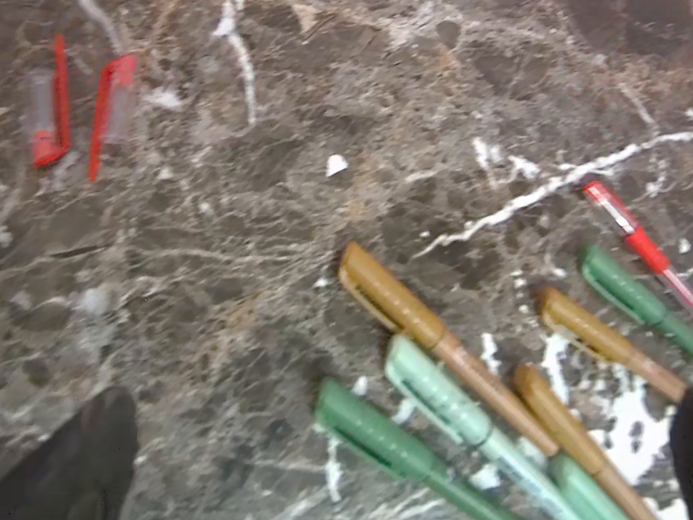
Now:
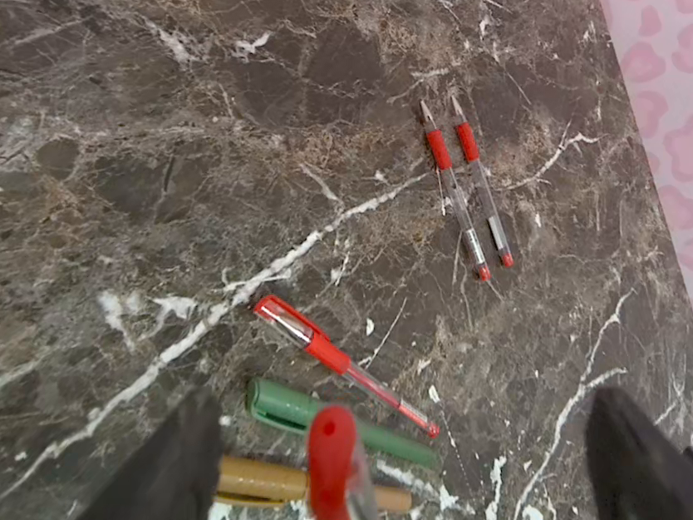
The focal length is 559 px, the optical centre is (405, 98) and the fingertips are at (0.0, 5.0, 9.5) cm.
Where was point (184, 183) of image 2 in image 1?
[530, 74]
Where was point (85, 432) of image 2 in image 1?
[463, 235]
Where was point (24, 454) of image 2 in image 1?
[427, 234]
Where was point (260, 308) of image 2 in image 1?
[588, 189]
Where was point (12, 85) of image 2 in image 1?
out of view
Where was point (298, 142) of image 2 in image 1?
[618, 65]
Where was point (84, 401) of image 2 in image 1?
[463, 212]
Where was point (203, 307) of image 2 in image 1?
[544, 175]
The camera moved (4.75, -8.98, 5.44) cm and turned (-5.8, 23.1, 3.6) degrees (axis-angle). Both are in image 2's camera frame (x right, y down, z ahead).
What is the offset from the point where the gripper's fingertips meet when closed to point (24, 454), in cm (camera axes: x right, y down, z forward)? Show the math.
In image 1: (427, 234)
Lens distortion: small
Without the rotation = (427, 234) rotated by (5.8, -23.1, -3.6) degrees = (201, 187)
Shift in y = 187 - 454 = -267 px
Pixels from centre = 187 - 98 = 89 px
Depth = (focal length * move down - pixels from centre * move ahead) / shift = (559 * (-8.98) - 89 * 5.44) / (-267) = (-5019.82 - 484.16) / (-267) = -5503.98 / (-267) = 20.6 cm
Right of the camera ≈ -14.1 cm
Down from the camera ≈ 12.3 cm
From the fingertips = (right, down, depth) - fingertips = (-14.1, 12.3, 20.6) - (0.0, 5.0, 9.5) = (-14.1, 7.3, 11.1) cm
Between the fingers? no
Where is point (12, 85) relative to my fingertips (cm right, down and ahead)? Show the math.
In image 1: out of view, so can't triangulate
Estimated depth ≈ 24.3 cm
Right of the camera = (x - centre x) * depth / focal length = (12 - 405) * 24.3 / 559 = -17.1 cm
Down from the camera = (y - centre y) * depth / focal length = (85 - 98) * 24.3 / 559 = -0.6 cm
From the fingertips = (right, down, depth) - fingertips = (-17.1, -0.6, 24.3) - (0.0, 5.0, 9.5) = (-17.1, -5.6, 14.8) cm
Between the fingers? no
